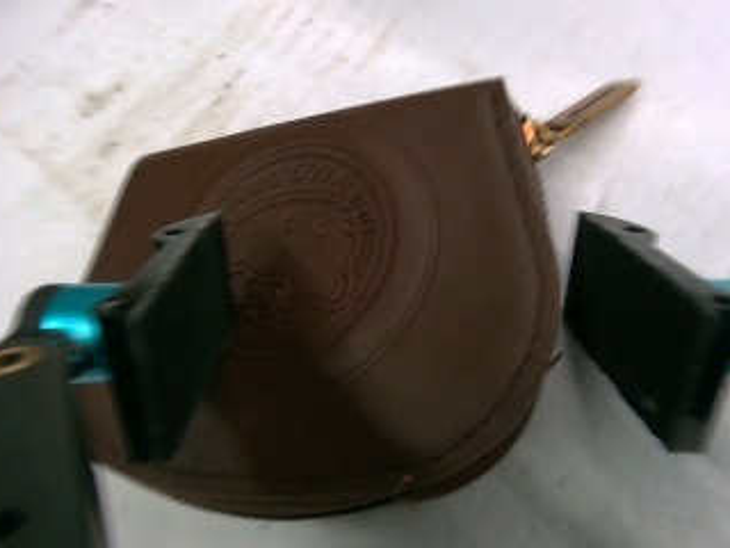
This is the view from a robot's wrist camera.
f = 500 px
In terms of distance to the camera, which is greater: the spot at (724, 355) or the spot at (598, 348)?

The spot at (598, 348)

depth check: the spot at (279, 234) vs the spot at (94, 288), which is farther

The spot at (279, 234)

From where the camera stands, is the spot at (12, 28) or the spot at (140, 263) closer?

The spot at (140, 263)

How far does the camera sit from the spot at (450, 403)?

8.4 cm

Can you estimate how far the spot at (94, 288) is from the spot at (450, 403)?

6.1 cm

